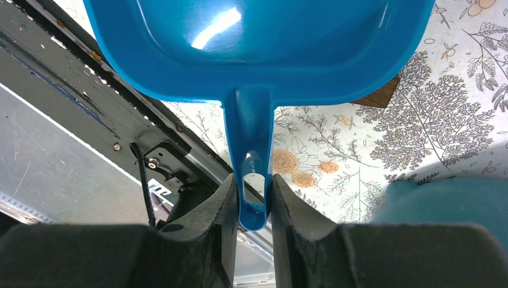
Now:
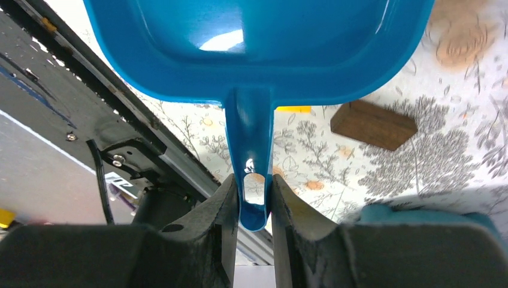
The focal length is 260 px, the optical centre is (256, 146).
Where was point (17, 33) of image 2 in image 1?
[75, 64]
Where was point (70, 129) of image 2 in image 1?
[116, 140]
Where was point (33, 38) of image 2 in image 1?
[85, 65]
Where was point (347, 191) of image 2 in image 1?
[363, 168]
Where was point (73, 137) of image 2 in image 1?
[118, 147]
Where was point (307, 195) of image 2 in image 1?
[325, 180]
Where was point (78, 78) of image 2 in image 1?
[117, 93]
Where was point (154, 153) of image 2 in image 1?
[180, 153]
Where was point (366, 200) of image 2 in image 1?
[387, 178]
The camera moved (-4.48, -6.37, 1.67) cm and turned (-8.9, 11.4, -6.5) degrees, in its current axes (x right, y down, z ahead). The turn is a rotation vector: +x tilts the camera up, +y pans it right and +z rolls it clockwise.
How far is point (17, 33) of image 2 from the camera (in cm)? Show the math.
Same point in image 1: (75, 64)
Lens distortion: small
Corrected for the turn = (75, 64) rotated by (8.9, -11.4, 6.5) degrees = (-19, -34)
Parallax in y = -34 - 33 = -67 px
Pixels from centre = -34 - 146 = -180 px
Depth = (focal length · move down - pixels from centre · move ahead) / parallax = (260 · (-6.37) - (-180) · 1.67) / (-67) = (-1656.2 - (-300.6)) / (-67) = -1355.6 / (-67) = 20.2 cm
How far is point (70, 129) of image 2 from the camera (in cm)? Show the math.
Same point in image 1: (116, 140)
Lens distortion: small
Corrected for the turn = (116, 140) rotated by (8.9, -11.4, 6.5) degrees = (40, 73)
Parallax in y = 73 - 129 = -56 px
Pixels from centre = 73 - 146 = -73 px
Depth = (focal length · move down - pixels from centre · move ahead) / parallax = (260 · (-6.37) - (-73) · 1.67) / (-56) = (-1656.2 - (-121.91)) / (-56) = -1534.29 / (-56) = 27.4 cm
